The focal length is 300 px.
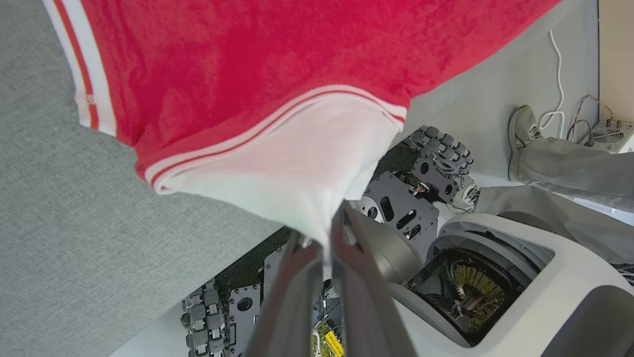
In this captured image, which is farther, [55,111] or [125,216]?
[125,216]

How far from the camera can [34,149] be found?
5.86 inches

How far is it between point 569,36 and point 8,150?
1.457 meters

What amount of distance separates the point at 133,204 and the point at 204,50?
0.337 ft

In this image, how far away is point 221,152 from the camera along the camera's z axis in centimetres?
17.4

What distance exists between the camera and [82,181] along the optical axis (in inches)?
6.41

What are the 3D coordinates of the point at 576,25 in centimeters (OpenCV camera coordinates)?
(94.0, -55.6, 104.2)

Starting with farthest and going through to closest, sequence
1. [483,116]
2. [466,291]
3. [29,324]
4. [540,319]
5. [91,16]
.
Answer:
[483,116], [466,291], [540,319], [29,324], [91,16]

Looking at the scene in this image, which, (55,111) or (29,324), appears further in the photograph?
(29,324)

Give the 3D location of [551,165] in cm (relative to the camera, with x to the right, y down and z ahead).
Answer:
(68.3, -3.7, 85.1)

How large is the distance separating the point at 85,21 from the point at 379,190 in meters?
0.511

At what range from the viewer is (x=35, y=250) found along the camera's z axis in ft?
0.529

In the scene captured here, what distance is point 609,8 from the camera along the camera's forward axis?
105.7 centimetres

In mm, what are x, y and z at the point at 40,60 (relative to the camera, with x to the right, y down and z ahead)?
(-134, -58, 141)

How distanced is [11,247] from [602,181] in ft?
3.484

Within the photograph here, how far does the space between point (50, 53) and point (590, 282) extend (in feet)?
1.282

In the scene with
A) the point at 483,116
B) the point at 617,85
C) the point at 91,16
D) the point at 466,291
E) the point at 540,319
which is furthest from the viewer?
the point at 617,85

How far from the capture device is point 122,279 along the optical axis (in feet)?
0.658

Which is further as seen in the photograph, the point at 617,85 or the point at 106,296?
the point at 617,85

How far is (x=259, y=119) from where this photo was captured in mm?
186

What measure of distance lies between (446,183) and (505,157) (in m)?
0.484

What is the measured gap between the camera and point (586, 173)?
0.767m

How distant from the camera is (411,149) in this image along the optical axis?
0.594 metres
